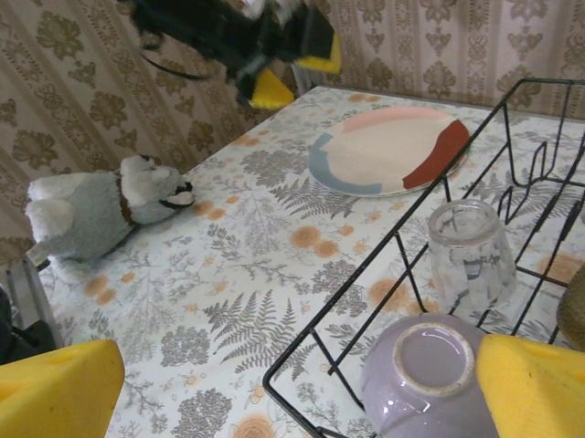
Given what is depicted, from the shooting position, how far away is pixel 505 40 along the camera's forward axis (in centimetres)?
55.1

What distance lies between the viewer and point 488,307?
1.033ft

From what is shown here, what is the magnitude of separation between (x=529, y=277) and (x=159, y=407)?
399mm

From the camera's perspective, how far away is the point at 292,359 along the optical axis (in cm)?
36.3

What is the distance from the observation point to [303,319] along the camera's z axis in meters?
0.394

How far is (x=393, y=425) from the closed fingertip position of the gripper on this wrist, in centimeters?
18.4

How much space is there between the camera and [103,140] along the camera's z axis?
678mm

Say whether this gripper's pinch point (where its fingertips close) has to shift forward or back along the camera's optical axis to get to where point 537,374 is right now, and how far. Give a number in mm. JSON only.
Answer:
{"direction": "back", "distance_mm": 21}

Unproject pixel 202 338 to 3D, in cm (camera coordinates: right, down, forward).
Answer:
(-10.7, 14.0, 41.2)

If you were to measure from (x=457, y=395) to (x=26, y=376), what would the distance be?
22.7 centimetres

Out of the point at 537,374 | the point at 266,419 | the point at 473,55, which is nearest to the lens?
the point at 537,374

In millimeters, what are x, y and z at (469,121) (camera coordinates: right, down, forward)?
(287, -160, 583)

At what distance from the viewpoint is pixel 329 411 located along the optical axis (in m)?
0.316

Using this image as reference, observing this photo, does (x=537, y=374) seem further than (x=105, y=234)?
No

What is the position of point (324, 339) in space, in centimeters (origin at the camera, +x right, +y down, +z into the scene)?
(3.0, 12.6, 36.9)

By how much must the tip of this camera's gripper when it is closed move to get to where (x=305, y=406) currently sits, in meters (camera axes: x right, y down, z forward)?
(0.008, 0.137, 0.231)

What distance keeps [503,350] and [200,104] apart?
795mm

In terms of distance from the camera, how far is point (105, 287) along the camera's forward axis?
1.738 feet

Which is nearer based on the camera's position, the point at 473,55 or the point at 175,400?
the point at 175,400

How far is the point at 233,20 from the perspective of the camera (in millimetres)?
363

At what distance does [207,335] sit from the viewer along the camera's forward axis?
0.415 metres

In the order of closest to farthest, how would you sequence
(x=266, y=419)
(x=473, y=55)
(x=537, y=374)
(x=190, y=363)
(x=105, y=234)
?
(x=537, y=374), (x=266, y=419), (x=190, y=363), (x=105, y=234), (x=473, y=55)

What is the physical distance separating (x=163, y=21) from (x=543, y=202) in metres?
0.463

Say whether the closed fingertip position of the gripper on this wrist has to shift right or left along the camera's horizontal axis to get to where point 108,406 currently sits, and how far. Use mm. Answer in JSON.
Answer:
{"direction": "left", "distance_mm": 48}

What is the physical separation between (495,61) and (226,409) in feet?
2.099

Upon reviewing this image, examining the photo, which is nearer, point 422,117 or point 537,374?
point 537,374

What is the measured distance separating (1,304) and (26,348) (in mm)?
69
